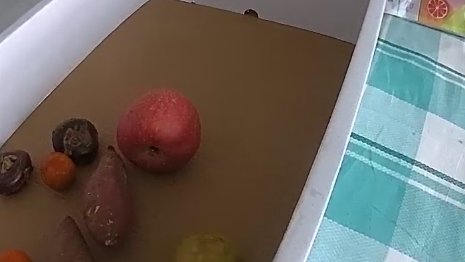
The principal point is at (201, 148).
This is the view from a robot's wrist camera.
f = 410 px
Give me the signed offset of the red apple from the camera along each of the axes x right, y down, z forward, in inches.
(-1.4, -0.8, 12.0)

